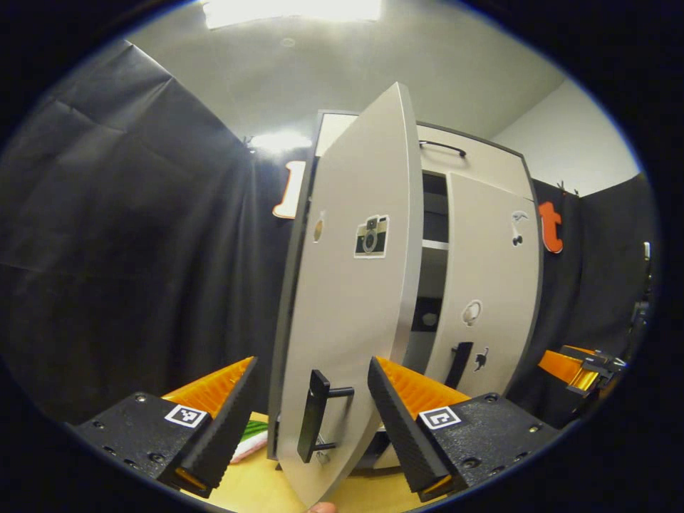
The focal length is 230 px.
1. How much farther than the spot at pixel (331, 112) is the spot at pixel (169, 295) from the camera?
approximately 12.7 centimeters
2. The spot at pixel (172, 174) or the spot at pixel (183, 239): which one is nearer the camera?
the spot at pixel (172, 174)
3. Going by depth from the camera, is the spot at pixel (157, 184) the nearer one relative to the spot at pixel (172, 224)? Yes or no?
yes
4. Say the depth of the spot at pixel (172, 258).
approximately 59.1 centimeters
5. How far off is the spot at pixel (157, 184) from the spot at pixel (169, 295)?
approximately 40.2 centimeters
